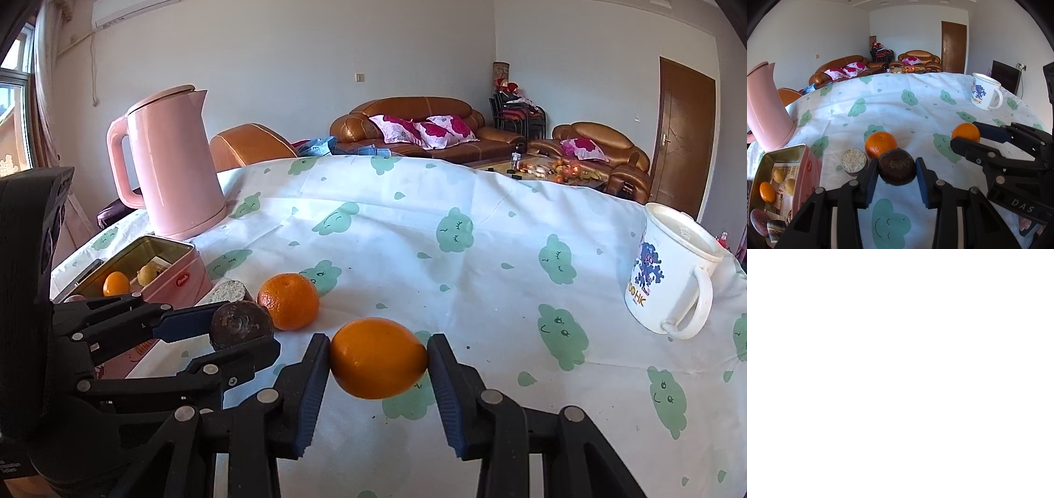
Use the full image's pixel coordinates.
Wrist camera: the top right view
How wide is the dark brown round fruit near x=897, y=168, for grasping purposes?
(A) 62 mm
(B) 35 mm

B

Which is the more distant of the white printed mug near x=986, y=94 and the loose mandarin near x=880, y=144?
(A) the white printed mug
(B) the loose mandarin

A

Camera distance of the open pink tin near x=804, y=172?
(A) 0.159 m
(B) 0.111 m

B

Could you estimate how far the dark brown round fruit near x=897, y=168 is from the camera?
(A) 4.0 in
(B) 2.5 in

A

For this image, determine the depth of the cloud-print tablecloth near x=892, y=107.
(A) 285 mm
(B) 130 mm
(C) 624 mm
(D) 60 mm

A

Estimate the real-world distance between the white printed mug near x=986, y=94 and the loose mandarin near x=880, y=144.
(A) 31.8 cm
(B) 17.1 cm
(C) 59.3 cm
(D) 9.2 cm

A

